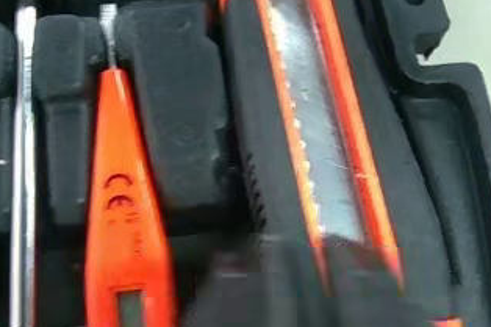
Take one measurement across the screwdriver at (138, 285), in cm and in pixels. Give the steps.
Real span ~ 1.7 cm
Opposite edges: (86, 289), (172, 284)
Span in pixels = sqrt((172 - 86)**2 + (289 - 284)**2) = 86 px
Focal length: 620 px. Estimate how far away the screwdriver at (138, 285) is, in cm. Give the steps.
Depth = focal length * real span / span in pixels = 620 * 1.7 / 86 = 12.3 cm
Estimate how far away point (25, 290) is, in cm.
12.5
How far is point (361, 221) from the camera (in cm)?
12.2
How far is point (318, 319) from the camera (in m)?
0.092
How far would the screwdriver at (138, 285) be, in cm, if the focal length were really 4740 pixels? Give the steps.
Depth = focal length * real span / span in pixels = 4740 * 1.7 / 86 = 93.7 cm
